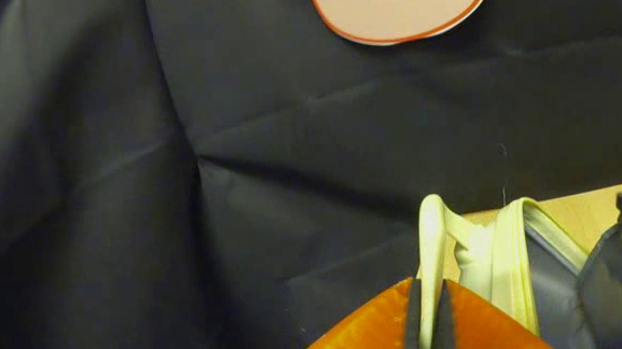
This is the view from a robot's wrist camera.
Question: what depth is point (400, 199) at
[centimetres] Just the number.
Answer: 66.5

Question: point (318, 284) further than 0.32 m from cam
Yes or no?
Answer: Yes.

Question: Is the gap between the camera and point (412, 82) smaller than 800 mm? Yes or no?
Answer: Yes.

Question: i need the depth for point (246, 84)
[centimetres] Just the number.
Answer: 63.3

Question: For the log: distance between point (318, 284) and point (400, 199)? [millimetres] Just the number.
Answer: 301

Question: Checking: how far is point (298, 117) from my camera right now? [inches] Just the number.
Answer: 24.9

